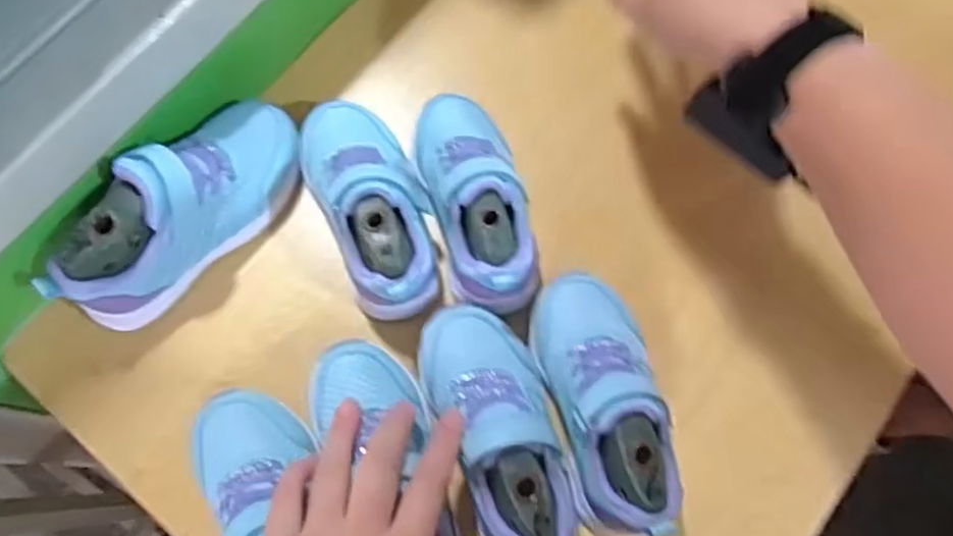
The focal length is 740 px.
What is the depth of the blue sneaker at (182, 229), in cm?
48.0
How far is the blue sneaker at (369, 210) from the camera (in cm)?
48.7
